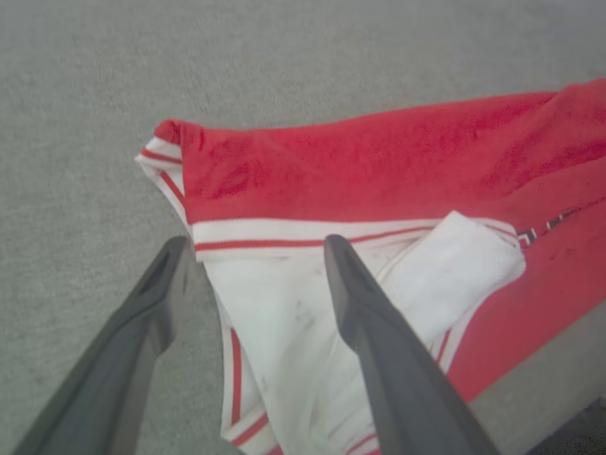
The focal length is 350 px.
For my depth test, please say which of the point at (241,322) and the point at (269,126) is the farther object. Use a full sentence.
Ranking the point at (241,322) and the point at (269,126) by depth, the farther comes out as the point at (269,126).
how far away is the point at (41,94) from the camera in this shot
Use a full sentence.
The distance between the lens and the point at (41,94) is 7.6 inches.
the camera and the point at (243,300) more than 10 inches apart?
No
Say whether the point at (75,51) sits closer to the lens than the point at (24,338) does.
No
